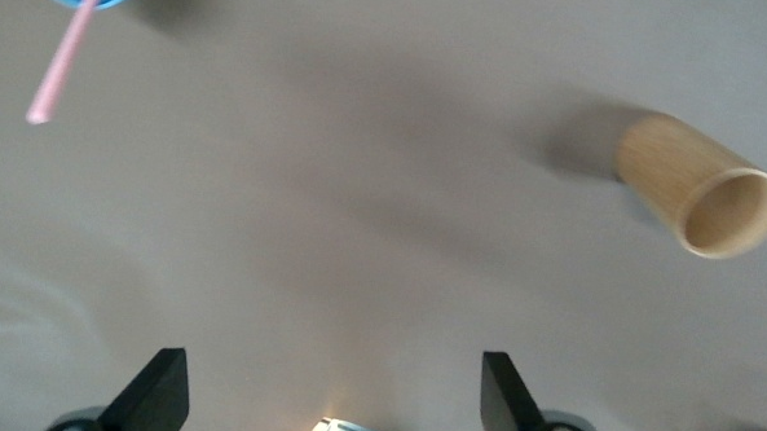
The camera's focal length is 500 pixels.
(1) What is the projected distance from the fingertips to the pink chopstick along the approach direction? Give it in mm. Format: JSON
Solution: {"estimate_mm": 149}
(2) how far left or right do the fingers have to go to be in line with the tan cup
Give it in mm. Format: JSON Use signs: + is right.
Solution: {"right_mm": 317}
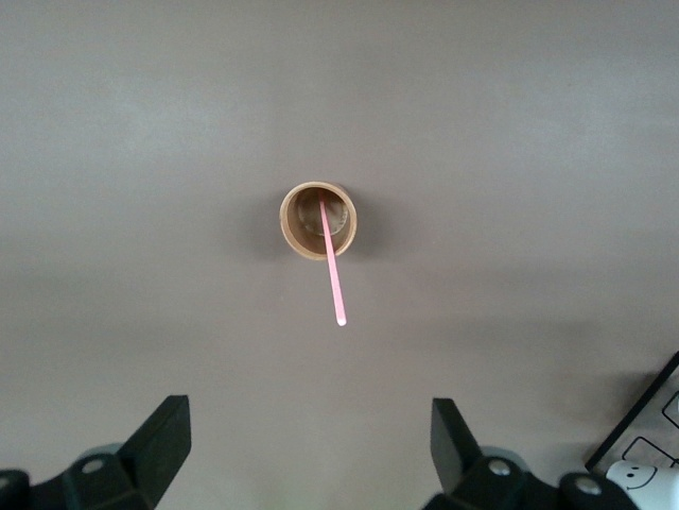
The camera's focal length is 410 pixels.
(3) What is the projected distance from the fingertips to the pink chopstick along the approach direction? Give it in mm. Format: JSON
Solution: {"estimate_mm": 273}
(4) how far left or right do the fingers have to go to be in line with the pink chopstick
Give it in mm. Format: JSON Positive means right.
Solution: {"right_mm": 2}
